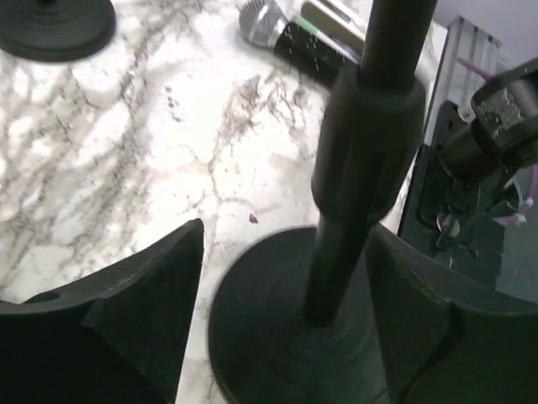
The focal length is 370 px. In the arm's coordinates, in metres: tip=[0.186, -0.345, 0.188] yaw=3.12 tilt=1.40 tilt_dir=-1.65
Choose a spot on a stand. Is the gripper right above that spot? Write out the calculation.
Stand: at (56, 18)
Going straight down, the gripper lands at: (284, 229)
Gap right in the picture ≈ -0.179 m
Gap up in the picture ≈ 0.238 m
Picture right, in the arm's axes = (cos(yaw), sin(yaw)) = (cos(3.12), sin(3.12)) = (-1.000, 0.022)
Picture up, in the arm's axes = (-sin(yaw), cos(yaw)) = (-0.022, -1.000)
Move = gap right × picture right + gap up × picture up = -0.179 × (-1.000, 0.022) + 0.238 × (-0.022, -1.000) = (0.174, -0.242) m
New position = tip + move = (0.186, -0.345) + (0.174, -0.242) = (0.360, -0.587) m
Distance to move = √(0.174² + (-0.242)²) = 0.298 m
Lined up (within 0.02 m)? 0.298 ≥ 0.02, so no
